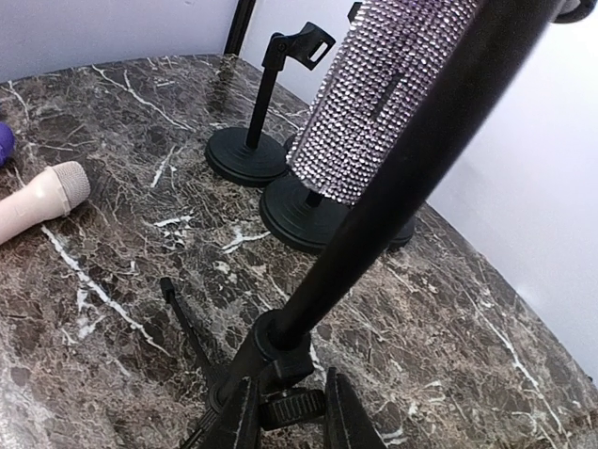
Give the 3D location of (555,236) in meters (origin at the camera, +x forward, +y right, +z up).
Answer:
(0.408, 0.415, -0.019)

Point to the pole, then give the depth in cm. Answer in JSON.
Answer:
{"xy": [374, 224], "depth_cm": 5.5}

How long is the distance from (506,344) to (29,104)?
0.757 m

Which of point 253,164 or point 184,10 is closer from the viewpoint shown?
point 253,164

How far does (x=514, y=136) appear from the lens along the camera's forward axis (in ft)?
1.351

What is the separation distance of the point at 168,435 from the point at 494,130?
55.5 cm

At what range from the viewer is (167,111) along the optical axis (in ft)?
1.415

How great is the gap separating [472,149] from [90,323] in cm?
55.1

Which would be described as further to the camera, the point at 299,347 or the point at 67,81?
the point at 67,81

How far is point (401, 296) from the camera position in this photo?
346 mm

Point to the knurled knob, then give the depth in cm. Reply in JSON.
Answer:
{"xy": [291, 408], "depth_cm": 7.2}

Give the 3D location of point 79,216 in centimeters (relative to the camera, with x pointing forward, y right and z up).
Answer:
(26.1, -21.1, 0.7)

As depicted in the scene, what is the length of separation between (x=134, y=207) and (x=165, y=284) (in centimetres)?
10.1

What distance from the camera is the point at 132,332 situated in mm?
215

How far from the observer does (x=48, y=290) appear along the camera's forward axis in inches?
8.03

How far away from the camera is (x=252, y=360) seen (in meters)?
0.094

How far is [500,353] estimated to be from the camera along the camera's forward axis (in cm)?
34.1

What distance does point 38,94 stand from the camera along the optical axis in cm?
35.6

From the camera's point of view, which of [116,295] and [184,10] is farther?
[184,10]
